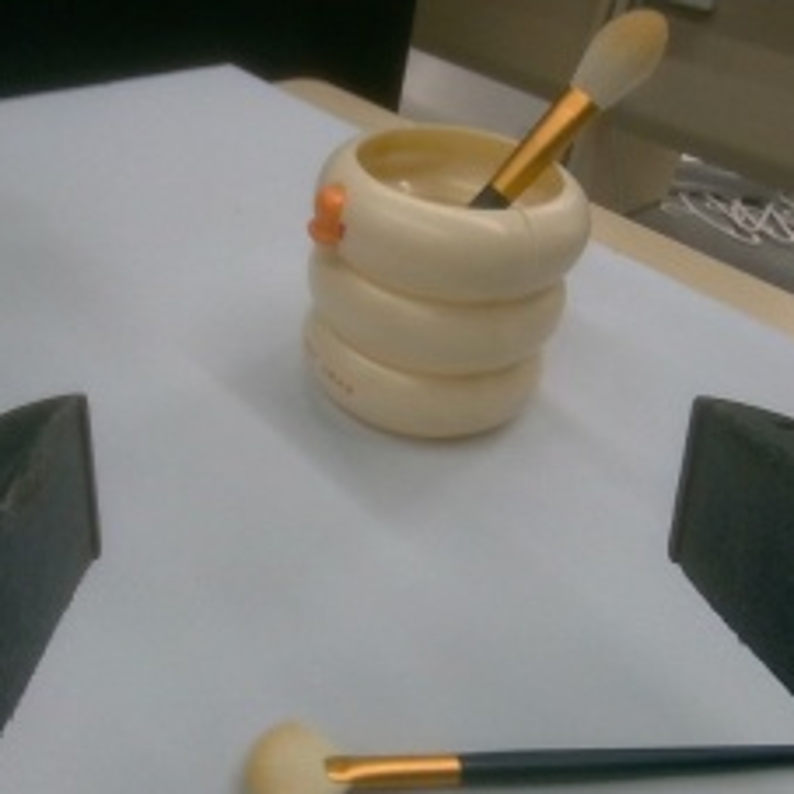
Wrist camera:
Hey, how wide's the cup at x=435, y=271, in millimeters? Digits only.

98

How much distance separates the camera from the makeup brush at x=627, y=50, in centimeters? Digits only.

27.2

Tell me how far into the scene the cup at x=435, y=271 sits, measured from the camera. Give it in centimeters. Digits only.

25.8

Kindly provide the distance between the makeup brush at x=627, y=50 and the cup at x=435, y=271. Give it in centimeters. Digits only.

11.0

